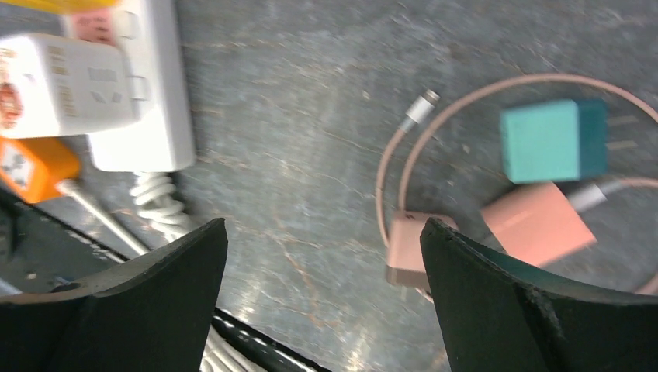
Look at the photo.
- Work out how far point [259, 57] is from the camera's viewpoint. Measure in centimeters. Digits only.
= 24
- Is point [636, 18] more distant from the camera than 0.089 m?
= yep
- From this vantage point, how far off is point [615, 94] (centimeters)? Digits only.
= 18
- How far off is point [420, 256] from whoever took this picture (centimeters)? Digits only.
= 21
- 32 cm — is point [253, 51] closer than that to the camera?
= yep
